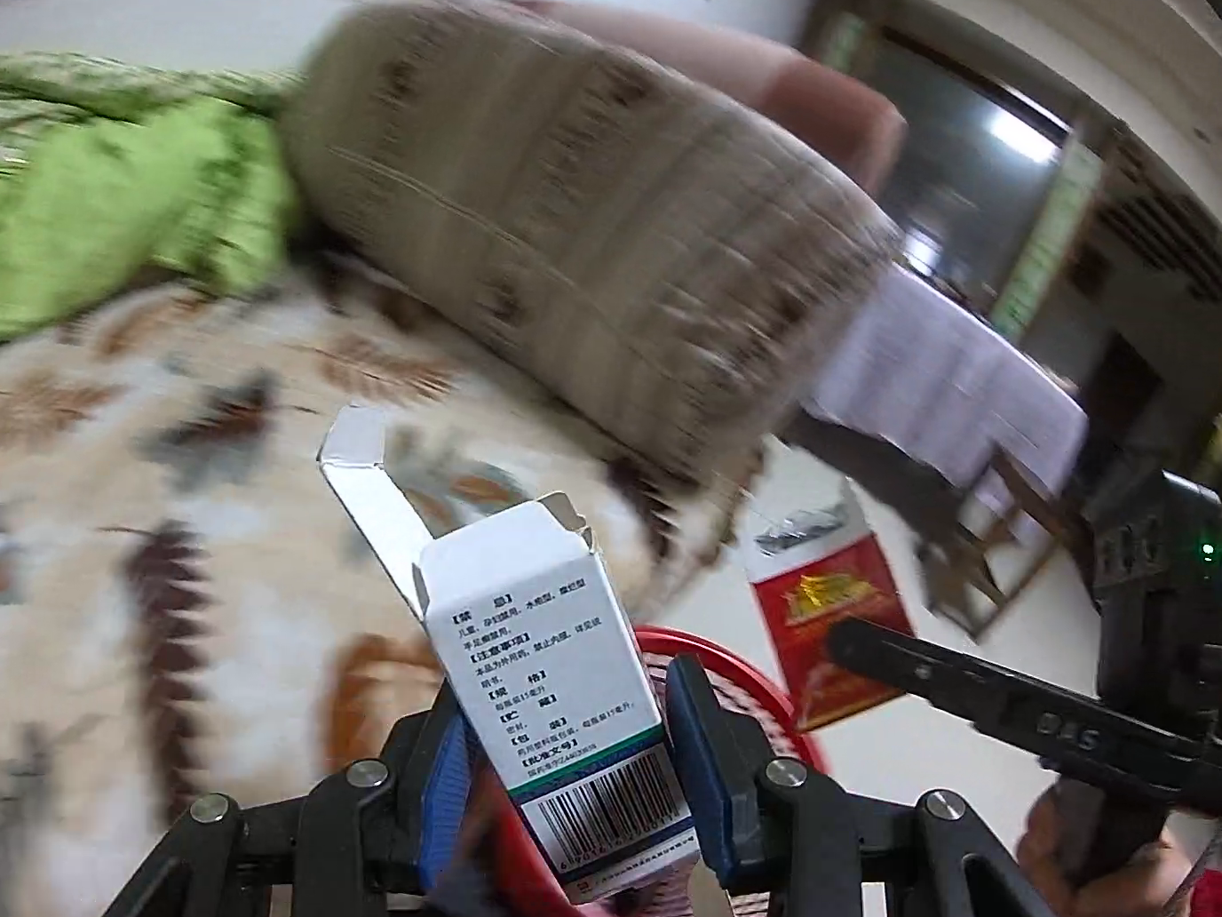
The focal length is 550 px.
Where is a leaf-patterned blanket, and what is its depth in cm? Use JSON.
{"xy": [135, 647], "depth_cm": 21.1}
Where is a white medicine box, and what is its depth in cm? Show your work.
Position in the image: (543, 647)
Edges: (446, 675), (609, 581)
Size in the image = sqrt((609 - 446)**2 + (675 - 581)**2) = 188 px
Real size ~ 3.4 cm
Distance = focal length * real size / size in the image = 550 * 3.4 / 188 = 9.9 cm
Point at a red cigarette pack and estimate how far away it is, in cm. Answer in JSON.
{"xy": [831, 594], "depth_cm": 18.2}
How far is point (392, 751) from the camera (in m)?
0.085
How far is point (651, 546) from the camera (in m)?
0.451
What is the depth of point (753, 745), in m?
0.087
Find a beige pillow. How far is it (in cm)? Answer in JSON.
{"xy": [579, 246], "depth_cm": 45.3}
